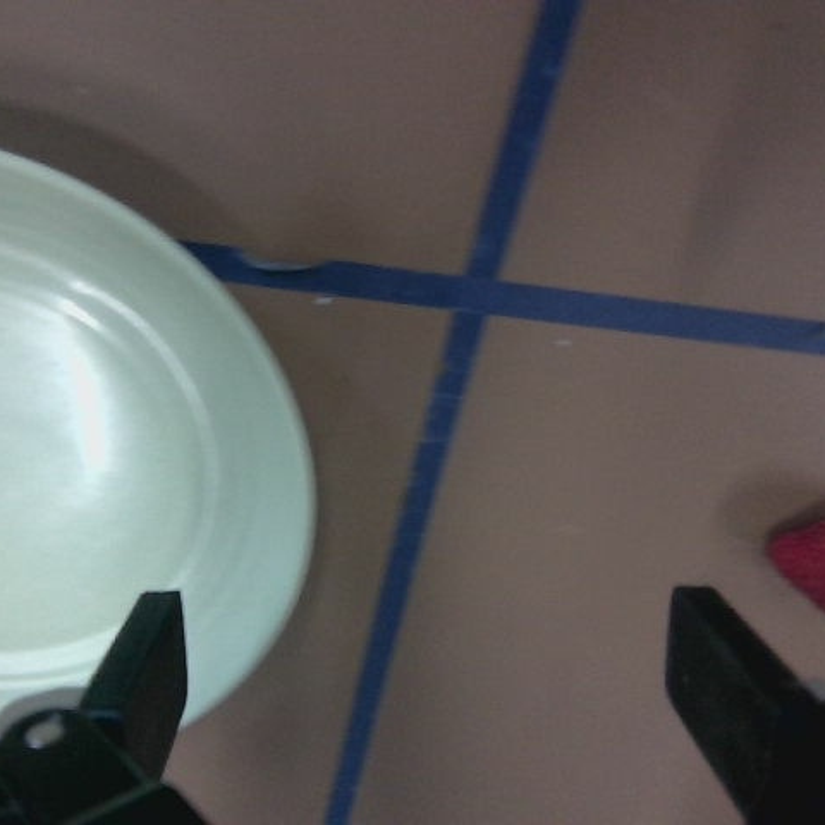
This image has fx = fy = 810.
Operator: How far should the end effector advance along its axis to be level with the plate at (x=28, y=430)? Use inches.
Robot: roughly 2.4 inches
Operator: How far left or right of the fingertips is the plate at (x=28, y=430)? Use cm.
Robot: 10.4 centimetres left
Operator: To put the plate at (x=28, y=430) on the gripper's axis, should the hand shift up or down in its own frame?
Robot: up
